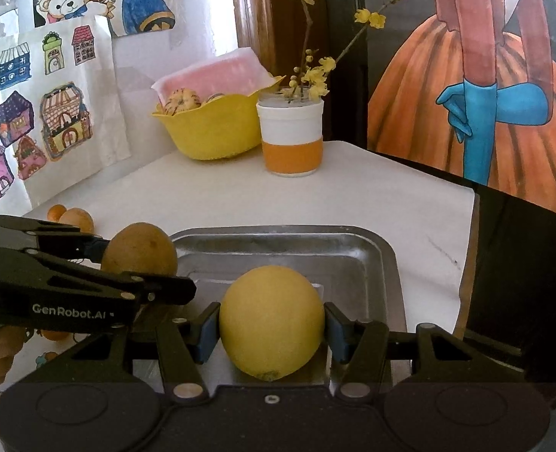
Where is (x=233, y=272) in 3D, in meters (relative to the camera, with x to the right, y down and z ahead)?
(-0.036, 0.037, 0.226)

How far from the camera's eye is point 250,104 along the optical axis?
0.353 meters

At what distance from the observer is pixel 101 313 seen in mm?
103

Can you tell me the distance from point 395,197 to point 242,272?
0.650 feet

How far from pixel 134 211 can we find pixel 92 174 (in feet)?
0.449

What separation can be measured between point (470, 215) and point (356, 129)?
439mm

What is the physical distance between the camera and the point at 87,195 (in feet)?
1.251

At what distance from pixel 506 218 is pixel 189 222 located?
0.659 metres

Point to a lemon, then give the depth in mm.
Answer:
(271, 319), 112 mm

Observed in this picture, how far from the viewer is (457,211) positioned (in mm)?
281

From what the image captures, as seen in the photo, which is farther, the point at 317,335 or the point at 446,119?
the point at 446,119

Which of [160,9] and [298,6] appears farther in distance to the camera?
[298,6]

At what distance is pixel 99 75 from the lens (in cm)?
33.2

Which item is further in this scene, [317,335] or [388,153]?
[388,153]

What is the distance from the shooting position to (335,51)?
0.566 metres

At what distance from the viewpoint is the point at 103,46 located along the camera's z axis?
12.44 inches

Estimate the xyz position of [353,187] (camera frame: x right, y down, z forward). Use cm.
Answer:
(9.0, -4.6, 33.3)

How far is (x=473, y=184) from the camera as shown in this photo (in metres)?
0.528
